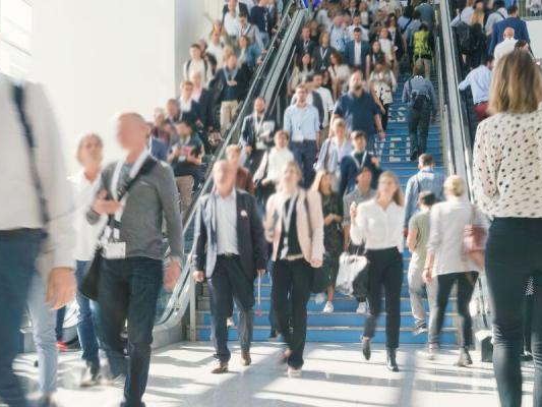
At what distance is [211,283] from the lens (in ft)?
24.1

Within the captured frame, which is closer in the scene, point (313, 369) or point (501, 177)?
point (501, 177)

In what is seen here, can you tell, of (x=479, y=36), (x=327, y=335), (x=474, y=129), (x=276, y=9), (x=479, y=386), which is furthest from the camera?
(x=276, y=9)

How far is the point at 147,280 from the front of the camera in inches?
201

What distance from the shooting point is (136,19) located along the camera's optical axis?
17222 mm

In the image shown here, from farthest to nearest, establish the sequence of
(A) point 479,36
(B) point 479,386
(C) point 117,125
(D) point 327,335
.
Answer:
(A) point 479,36 → (D) point 327,335 → (B) point 479,386 → (C) point 117,125

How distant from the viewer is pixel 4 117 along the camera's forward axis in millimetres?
2436

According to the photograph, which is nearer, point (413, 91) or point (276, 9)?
point (413, 91)

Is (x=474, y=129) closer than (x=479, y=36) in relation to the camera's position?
Yes

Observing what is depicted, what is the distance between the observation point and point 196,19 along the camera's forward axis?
1891 cm

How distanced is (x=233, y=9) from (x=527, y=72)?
1334 centimetres

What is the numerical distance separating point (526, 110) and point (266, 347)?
5.86 metres

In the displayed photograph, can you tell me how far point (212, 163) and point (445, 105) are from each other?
3527mm

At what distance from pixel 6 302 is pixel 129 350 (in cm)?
267

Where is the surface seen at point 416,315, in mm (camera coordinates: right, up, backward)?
(1338, -1040, -8992)

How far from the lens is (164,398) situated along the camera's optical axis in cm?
584

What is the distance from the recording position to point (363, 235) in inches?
321

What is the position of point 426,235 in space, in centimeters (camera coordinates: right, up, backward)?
(131, -27, -826)

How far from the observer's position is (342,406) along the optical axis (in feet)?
18.6

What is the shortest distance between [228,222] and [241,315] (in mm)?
917

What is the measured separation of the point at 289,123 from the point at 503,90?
849 centimetres

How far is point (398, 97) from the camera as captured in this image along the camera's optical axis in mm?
16247

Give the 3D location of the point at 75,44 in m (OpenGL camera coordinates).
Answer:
(-3.55, 2.90, -17.21)
